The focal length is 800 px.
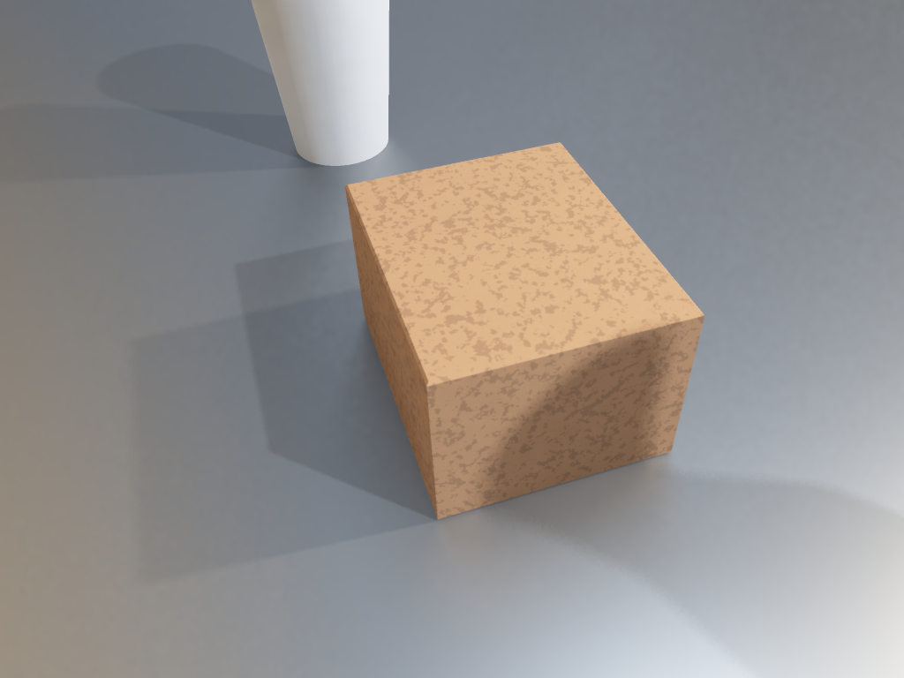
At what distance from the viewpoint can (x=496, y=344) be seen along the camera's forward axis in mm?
211

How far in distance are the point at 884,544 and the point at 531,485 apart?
0.10m

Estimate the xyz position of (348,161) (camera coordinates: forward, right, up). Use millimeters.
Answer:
(393, -51, 88)

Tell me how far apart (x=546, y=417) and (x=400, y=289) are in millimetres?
55

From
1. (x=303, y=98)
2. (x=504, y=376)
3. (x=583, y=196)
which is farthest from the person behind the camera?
(x=303, y=98)

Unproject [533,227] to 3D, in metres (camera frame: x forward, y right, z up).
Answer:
(0.248, 0.025, 0.035)

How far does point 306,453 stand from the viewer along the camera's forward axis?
0.865 ft

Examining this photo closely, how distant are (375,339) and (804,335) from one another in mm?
159

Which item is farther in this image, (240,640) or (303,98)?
(303,98)

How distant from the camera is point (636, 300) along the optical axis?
22.1 cm

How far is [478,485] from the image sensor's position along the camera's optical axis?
0.778 ft

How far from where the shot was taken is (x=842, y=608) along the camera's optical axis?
21.8 centimetres

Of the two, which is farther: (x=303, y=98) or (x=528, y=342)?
(x=303, y=98)

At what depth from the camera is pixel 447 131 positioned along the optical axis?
0.41 m

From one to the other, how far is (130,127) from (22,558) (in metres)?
0.27

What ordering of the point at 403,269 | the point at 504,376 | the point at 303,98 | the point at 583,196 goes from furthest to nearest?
the point at 303,98 → the point at 583,196 → the point at 403,269 → the point at 504,376

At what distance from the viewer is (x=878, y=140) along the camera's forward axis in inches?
15.48

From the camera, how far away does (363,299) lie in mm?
301

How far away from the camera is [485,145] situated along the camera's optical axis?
40.3 centimetres

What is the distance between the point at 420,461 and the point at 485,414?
4.2cm

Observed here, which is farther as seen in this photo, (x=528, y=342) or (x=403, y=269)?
(x=403, y=269)

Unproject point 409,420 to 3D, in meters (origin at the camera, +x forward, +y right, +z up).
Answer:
(0.253, -0.014, -0.026)

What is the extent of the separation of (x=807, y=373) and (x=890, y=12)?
1.139 feet
